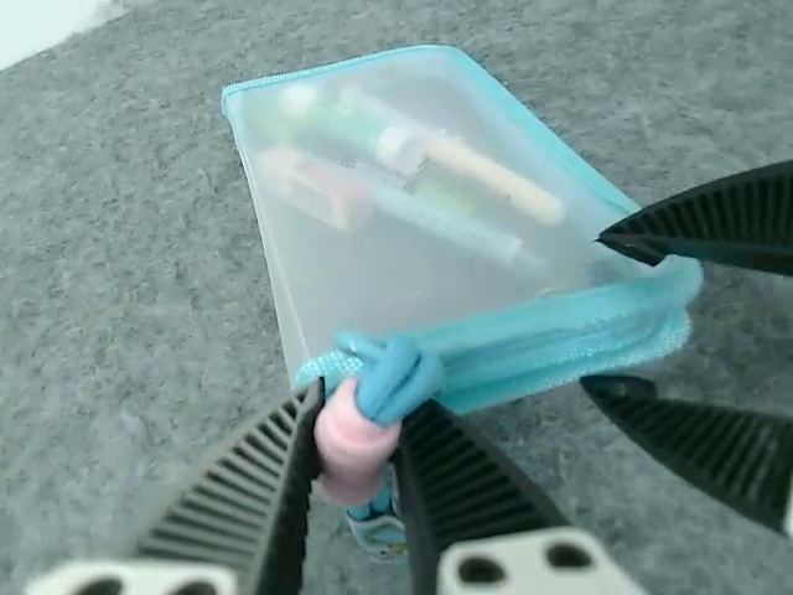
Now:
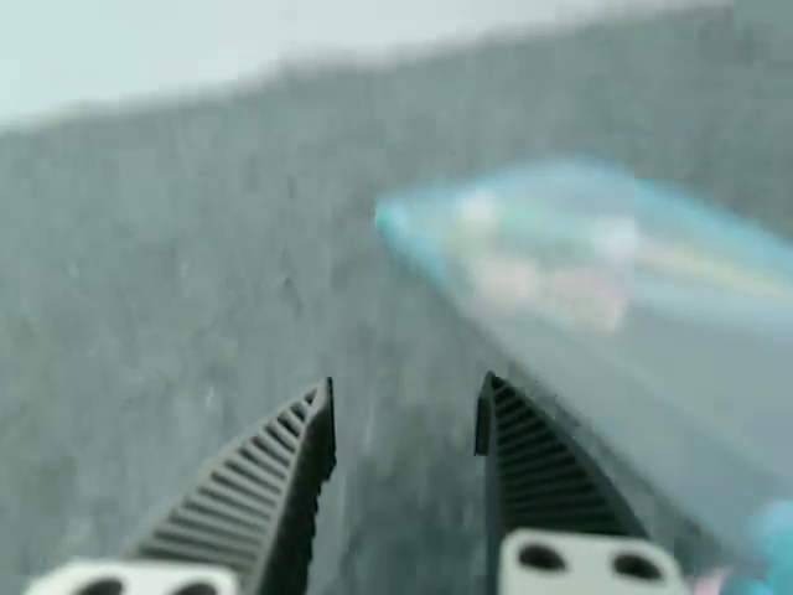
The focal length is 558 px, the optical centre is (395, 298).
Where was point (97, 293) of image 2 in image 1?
out of view
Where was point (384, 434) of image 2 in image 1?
hidden
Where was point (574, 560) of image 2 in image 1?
on the gripper
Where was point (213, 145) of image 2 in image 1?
[67, 131]
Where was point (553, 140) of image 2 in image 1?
[428, 41]
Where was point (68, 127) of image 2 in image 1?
out of view
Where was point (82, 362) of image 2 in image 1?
out of view
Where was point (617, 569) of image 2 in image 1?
on the gripper
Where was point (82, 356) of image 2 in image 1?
out of view
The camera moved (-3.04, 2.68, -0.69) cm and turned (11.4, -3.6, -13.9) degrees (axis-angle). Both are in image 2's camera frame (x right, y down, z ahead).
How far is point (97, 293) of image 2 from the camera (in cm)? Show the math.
Match in image 1: out of view, so can't triangulate
Estimated depth ≈ 25.8 cm
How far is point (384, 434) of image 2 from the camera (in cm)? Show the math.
Match in image 1: hidden, so can't triangulate
Estimated depth ≈ 19.7 cm
